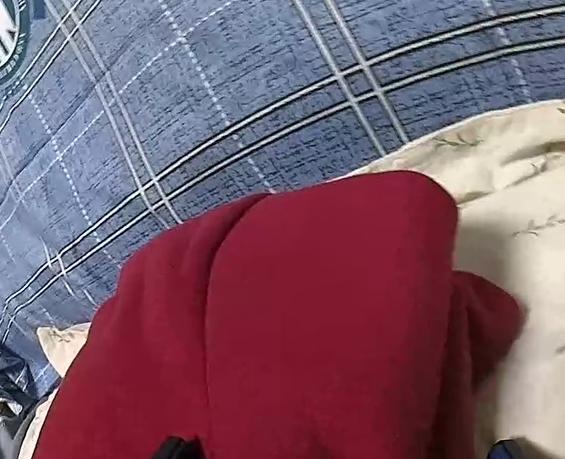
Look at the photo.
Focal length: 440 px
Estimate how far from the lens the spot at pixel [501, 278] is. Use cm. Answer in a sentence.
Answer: From the look of it, the spot at pixel [501, 278] is 14.9 cm from the camera.
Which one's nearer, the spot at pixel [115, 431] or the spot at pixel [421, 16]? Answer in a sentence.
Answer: Of the spot at pixel [115, 431] and the spot at pixel [421, 16], the camera is closer to the spot at pixel [115, 431].
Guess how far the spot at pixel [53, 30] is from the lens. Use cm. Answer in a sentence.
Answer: The spot at pixel [53, 30] lies at roughly 28.1 cm from the camera.
